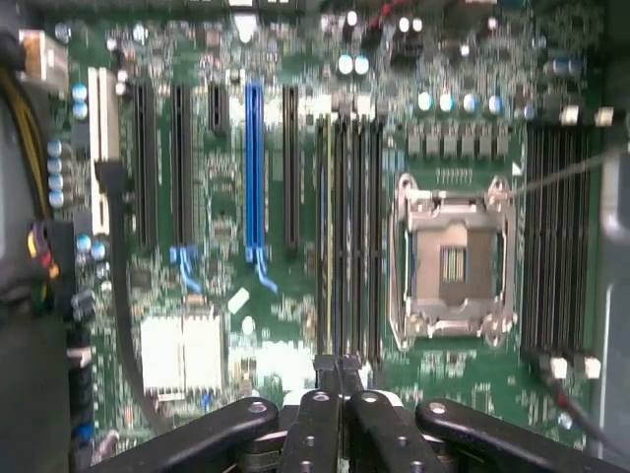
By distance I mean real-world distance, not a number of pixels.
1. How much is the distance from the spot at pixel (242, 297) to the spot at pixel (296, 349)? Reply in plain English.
Estimated: 4.4 cm.
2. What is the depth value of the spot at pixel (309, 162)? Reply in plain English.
It's about 22.3 cm away.
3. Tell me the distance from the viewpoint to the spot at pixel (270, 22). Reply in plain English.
Somewhere near 21.8 cm.
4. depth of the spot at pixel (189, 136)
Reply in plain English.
21.9 cm from the camera.
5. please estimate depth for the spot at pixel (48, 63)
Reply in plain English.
About 19.5 cm.
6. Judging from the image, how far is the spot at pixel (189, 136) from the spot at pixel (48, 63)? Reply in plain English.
About 7.5 cm.
